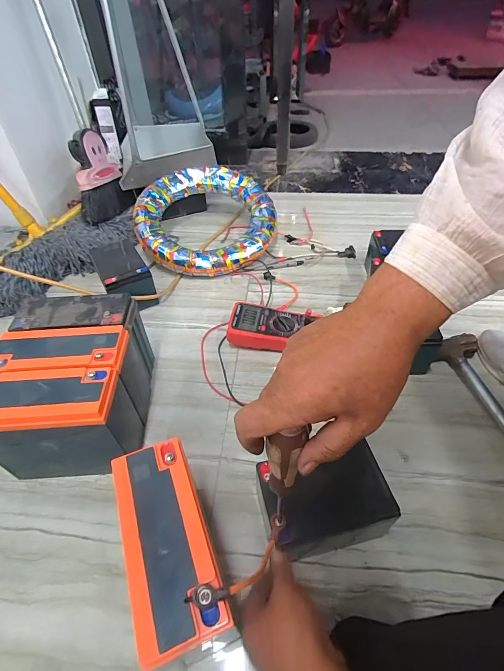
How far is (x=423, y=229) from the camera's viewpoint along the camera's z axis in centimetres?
23.2

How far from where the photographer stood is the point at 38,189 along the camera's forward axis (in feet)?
3.437

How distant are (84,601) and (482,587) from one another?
1.680 feet

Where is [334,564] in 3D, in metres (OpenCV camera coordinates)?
(0.111, 0.308, 0.467)

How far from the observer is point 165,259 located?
88.5cm

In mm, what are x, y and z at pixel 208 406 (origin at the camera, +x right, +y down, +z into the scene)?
(-81, 132, 642)

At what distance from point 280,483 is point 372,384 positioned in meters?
0.134

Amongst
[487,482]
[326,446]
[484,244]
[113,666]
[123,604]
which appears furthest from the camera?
[487,482]

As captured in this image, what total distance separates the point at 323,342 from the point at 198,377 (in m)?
0.478

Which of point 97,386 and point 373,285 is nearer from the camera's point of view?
point 373,285

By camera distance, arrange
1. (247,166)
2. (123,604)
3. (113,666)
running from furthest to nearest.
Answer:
(247,166) > (123,604) > (113,666)

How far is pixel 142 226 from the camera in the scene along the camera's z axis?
91.0cm

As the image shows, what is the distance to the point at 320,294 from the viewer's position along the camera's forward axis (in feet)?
2.787

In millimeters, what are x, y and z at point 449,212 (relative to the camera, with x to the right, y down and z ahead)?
(124, -78, 218)

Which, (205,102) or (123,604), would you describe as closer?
(123,604)

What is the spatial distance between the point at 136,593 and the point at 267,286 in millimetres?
683

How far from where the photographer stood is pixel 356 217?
1.109 metres

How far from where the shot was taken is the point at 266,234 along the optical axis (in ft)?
3.020

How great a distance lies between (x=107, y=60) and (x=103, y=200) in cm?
67.3

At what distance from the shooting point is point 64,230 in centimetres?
92.6

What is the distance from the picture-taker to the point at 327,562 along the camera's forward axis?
0.468m

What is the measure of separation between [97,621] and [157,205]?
0.903 metres

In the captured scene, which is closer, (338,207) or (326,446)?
(326,446)
